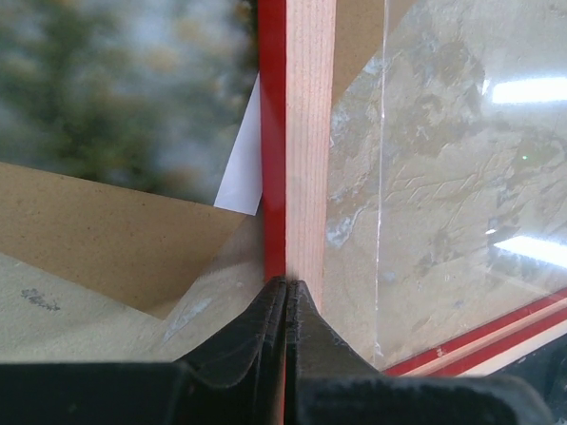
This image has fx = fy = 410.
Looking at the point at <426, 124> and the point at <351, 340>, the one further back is the point at <351, 340>.
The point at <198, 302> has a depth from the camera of 16.1 centimeters.
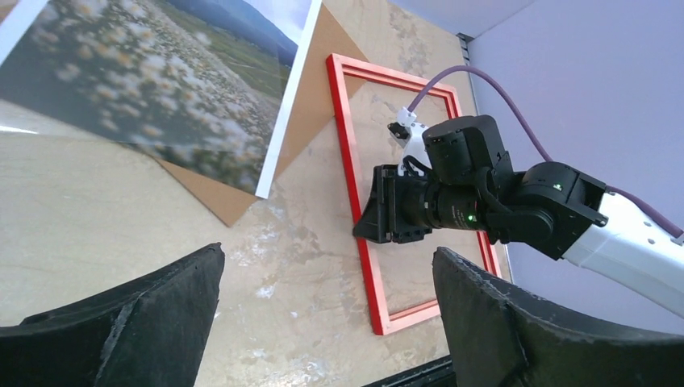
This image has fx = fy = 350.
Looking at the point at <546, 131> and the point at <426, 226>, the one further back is the point at <546, 131>.
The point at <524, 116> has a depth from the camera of 80.3 centimeters.
